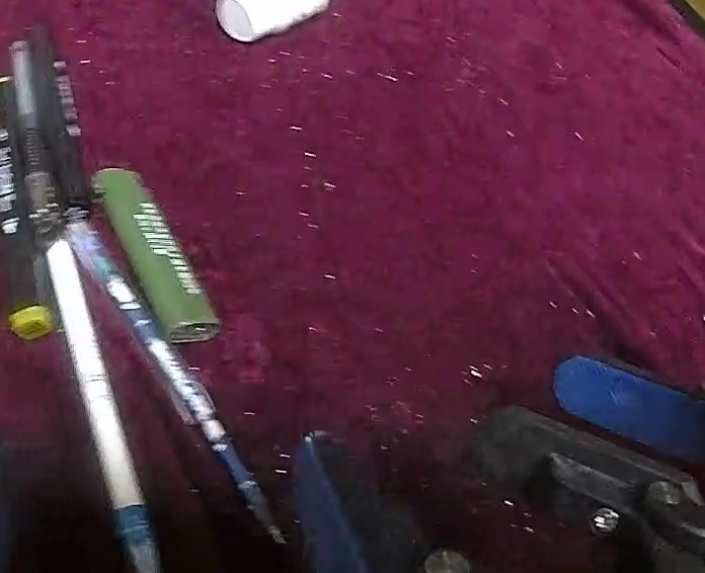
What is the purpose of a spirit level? A spirit level is used to determine whether a surface is perfectly horizontal or vertical.
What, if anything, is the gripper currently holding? The gripper is not visibly holding anything.
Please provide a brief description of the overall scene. Several pens and other slender items lie on a dark magenta cloth, mostly grouped toward the left. A white object is partly visible at the top edge. Black and blue parts of a gripper extend into the lower portion of the view.
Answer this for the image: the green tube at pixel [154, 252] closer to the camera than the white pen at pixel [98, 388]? No.
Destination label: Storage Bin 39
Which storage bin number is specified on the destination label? The destination label specifies storage bin number 39.
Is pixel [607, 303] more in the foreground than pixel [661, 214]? Yes.
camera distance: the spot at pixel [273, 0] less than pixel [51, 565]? No.
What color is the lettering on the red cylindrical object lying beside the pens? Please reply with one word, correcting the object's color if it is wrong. Green
